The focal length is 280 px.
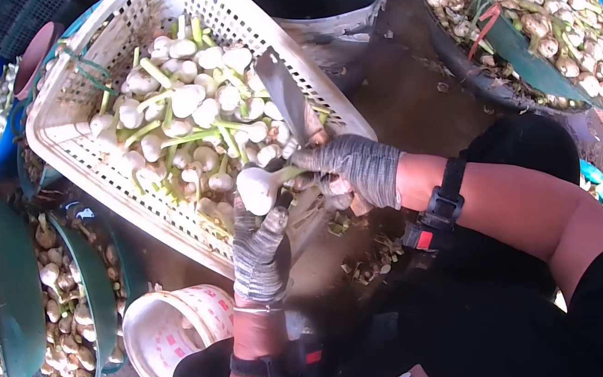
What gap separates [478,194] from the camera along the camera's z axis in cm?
25.2

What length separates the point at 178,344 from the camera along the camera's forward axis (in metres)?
0.688

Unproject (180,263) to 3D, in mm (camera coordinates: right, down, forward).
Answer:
(-395, 227, 833)

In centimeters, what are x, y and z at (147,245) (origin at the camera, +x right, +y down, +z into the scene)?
(-51.2, 16.8, 82.5)

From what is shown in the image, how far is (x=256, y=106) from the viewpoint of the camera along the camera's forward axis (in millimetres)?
534

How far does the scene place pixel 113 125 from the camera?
1.399ft

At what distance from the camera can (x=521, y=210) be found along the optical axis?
0.226 metres

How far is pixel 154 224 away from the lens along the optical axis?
37.6cm

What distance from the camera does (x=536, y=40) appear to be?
312 millimetres

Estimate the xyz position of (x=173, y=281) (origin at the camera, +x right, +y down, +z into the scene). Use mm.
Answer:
(-409, 275, 790)

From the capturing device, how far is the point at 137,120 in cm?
44.1

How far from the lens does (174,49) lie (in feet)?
1.586
